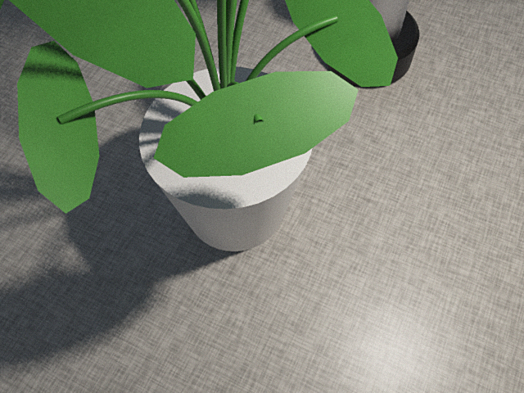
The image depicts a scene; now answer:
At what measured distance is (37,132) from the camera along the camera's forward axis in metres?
0.223

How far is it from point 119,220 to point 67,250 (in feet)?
0.137

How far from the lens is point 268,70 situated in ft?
1.522

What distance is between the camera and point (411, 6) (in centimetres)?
50.0

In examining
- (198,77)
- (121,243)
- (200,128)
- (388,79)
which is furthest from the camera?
(121,243)

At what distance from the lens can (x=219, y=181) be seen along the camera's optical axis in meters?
0.300

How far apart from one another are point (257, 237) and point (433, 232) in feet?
0.425

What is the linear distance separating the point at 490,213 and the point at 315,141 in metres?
0.230

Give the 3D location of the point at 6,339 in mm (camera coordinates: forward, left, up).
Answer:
(352, 169, -94)

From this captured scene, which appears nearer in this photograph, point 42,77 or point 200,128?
point 200,128

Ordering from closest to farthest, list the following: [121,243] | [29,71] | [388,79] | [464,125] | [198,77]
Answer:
[29,71]
[388,79]
[198,77]
[121,243]
[464,125]

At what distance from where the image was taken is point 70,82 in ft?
0.810

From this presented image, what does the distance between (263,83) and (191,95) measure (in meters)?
0.123

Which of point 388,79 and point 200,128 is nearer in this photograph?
point 200,128

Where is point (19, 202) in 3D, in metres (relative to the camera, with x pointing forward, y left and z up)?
(0.402, 0.183, -0.005)

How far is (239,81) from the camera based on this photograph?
33.6 cm

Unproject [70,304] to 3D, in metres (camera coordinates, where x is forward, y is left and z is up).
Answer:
(0.363, 0.130, -0.073)

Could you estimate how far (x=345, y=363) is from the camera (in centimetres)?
34.1

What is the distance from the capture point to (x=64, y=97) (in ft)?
0.790

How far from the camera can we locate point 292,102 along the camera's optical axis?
0.716 feet

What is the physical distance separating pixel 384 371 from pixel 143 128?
8.37 inches

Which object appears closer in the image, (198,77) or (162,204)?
(198,77)

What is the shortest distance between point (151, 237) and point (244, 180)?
11.8 centimetres
